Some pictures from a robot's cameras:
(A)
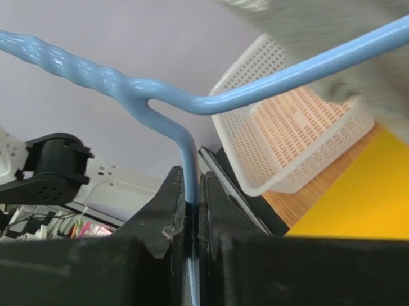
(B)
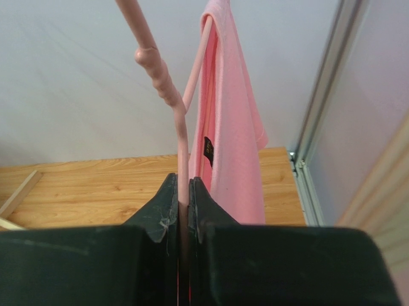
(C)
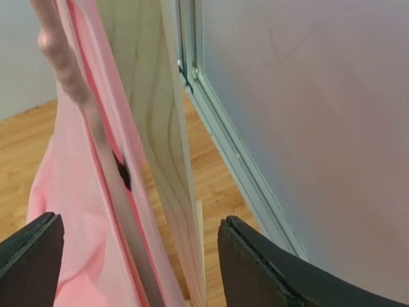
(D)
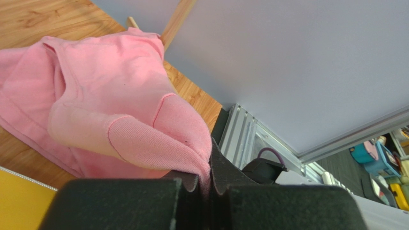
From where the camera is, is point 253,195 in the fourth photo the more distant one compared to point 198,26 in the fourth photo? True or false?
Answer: False.
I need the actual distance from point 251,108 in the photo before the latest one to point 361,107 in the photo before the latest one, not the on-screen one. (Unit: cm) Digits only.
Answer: 23.7
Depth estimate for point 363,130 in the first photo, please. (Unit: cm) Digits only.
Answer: 59.0
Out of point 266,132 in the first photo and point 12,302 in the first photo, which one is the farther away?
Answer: point 266,132 in the first photo
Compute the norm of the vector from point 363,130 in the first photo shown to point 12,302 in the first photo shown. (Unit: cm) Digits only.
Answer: 62.4
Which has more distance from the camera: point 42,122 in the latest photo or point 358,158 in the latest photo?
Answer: point 358,158 in the latest photo
